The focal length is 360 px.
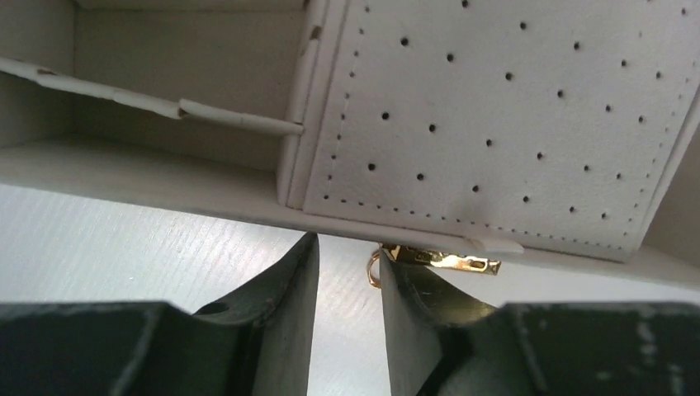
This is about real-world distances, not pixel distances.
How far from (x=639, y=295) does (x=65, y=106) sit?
313 millimetres

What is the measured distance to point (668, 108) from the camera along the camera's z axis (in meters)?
0.098

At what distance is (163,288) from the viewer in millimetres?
162

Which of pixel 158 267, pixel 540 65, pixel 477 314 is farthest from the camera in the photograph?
pixel 158 267

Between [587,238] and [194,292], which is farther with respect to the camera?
[194,292]

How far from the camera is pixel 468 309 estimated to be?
71 millimetres

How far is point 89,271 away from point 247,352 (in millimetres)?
143

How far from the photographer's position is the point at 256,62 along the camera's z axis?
0.107 meters

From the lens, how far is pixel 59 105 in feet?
0.297

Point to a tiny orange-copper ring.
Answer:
[373,267]

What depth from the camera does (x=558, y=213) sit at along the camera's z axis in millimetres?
98

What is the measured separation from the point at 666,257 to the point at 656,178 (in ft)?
0.164

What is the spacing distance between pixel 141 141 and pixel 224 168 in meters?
0.027

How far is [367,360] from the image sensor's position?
0.655 feet

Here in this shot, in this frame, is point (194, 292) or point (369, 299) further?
point (369, 299)

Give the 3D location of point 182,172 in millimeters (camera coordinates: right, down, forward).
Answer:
(-44, -7, 91)

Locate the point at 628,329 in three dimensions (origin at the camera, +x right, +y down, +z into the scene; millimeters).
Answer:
(25, 12, 32)

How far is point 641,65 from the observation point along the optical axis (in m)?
0.093
